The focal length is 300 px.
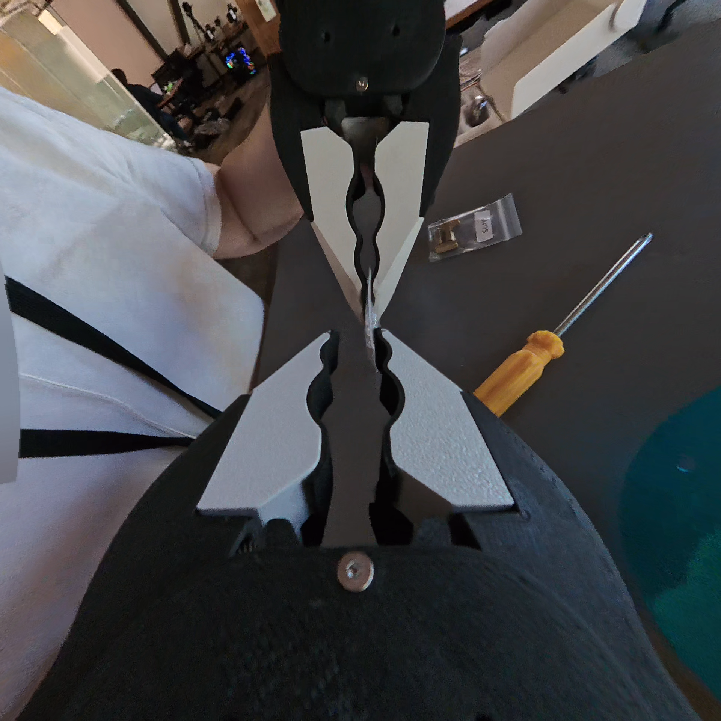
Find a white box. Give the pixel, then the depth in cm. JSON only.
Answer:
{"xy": [546, 70], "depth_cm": 76.6}

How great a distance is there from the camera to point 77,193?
0.679ft

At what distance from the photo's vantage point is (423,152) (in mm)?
146

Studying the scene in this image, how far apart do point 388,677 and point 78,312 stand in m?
0.231

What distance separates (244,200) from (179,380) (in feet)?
0.665

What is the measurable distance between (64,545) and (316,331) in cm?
19.0

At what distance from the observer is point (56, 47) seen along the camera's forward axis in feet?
7.458

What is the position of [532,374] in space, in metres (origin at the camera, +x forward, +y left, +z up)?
(0.146, -0.083, -0.007)

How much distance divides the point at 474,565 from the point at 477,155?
303 mm

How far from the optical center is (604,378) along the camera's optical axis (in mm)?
143

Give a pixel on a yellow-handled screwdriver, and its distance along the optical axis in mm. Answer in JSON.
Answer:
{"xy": [515, 374], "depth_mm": 147}

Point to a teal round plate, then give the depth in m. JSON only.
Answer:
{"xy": [682, 487], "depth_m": 0.096}

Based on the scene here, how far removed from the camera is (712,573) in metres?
0.091

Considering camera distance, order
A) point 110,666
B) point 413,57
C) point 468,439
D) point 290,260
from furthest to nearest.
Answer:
point 290,260
point 413,57
point 468,439
point 110,666

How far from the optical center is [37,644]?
14.1 centimetres

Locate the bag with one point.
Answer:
[370, 326]

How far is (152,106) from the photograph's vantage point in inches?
163.40

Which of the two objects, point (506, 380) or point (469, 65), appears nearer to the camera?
point (506, 380)

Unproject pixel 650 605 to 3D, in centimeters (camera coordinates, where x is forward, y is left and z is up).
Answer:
(10.1, -9.7, -8.2)

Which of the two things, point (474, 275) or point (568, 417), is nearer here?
point (568, 417)

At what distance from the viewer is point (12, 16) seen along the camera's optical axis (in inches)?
80.63
